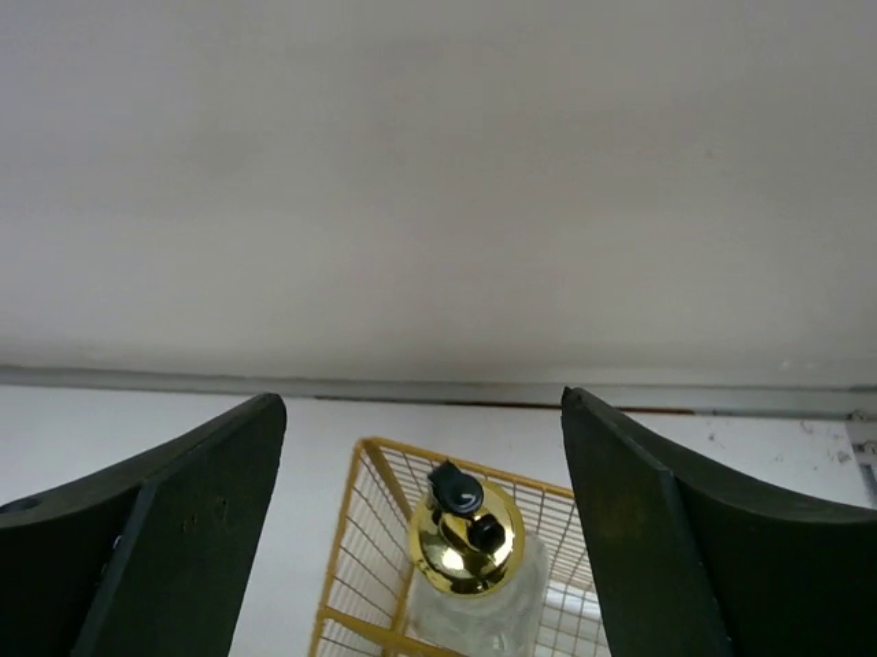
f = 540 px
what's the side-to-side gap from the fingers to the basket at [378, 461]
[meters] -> Approximately 0.025 meters left.
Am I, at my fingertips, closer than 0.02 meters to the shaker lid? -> Nope
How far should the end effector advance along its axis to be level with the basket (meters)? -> 0.041 meters along the approach axis.
